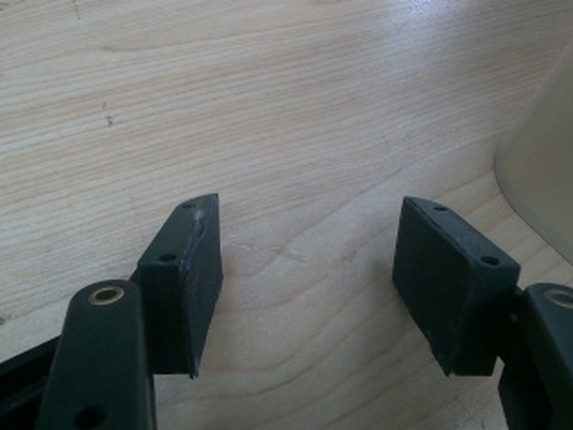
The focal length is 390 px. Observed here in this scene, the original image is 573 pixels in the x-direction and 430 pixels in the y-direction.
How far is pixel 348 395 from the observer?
0.10m

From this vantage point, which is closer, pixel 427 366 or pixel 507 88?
pixel 427 366

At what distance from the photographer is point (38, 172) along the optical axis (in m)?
0.12

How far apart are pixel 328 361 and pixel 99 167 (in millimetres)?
92

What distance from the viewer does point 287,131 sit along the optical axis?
0.440 feet

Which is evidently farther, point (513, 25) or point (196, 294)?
point (513, 25)

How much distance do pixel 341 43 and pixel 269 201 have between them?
0.08 metres

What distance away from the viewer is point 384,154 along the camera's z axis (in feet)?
0.43

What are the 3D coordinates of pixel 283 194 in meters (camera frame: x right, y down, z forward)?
(-0.001, -0.006, 0.122)

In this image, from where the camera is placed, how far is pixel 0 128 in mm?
129

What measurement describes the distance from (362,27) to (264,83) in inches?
2.08

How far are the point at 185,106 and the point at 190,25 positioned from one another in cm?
4.5

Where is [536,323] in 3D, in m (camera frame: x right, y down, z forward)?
(0.040, 0.017, 0.063)

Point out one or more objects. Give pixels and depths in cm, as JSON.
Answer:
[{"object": "wooden table", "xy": [165, 117], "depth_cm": 13.5}]

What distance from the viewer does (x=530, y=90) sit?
0.15 m

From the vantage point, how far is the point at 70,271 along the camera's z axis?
106mm

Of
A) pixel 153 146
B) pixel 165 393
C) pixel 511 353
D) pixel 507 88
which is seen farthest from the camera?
pixel 507 88

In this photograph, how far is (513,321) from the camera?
6.9cm
